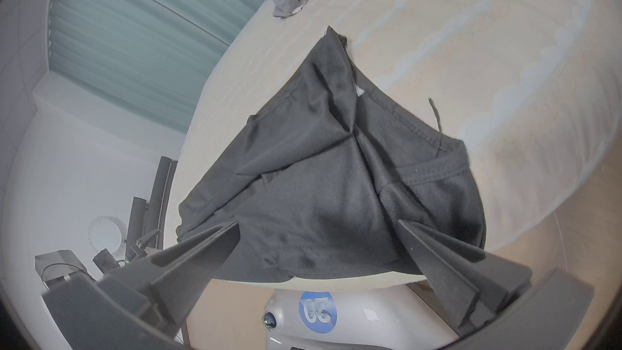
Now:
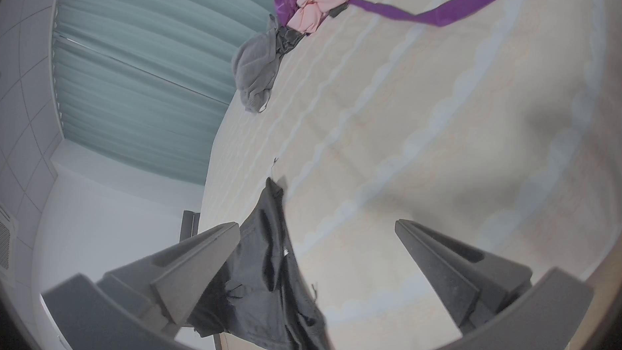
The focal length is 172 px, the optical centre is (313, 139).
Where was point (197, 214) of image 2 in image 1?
[175, 161]
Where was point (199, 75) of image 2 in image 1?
[205, 9]
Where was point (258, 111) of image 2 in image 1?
[290, 14]
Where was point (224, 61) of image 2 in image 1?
[237, 0]
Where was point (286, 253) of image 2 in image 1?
[361, 92]
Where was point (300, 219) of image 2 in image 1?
[382, 52]
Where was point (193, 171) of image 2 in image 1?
[176, 117]
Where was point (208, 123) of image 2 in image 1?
[203, 64]
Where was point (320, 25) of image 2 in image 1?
out of view
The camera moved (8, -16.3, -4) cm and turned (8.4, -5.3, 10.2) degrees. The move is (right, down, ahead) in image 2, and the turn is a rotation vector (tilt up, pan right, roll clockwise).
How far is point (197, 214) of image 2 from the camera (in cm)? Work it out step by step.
Same point in image 1: (175, 161)
Lens distortion: too large to triangulate
Estimated depth ~ 210.4 cm
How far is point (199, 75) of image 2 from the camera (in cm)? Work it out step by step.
Same point in image 1: (205, 9)
Lens distortion: too large to triangulate
Estimated depth ~ 139.8 cm
